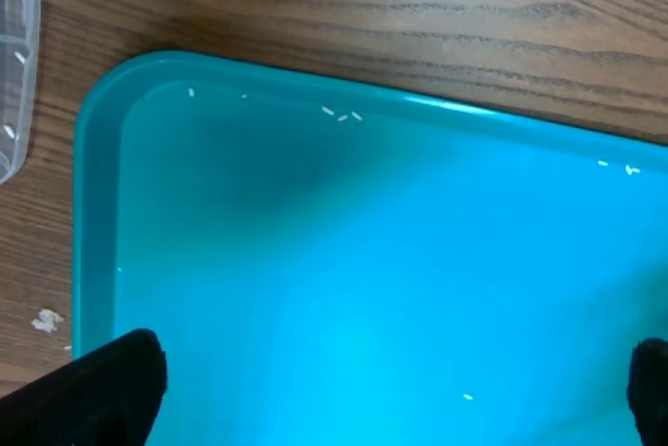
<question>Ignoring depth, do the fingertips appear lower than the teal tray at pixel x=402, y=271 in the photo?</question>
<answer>yes</answer>
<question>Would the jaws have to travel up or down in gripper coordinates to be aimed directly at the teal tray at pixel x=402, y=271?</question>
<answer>down</answer>
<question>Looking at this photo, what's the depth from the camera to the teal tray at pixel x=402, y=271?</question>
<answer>about 27.4cm</answer>
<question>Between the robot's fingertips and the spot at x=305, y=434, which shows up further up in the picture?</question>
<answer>the robot's fingertips</answer>
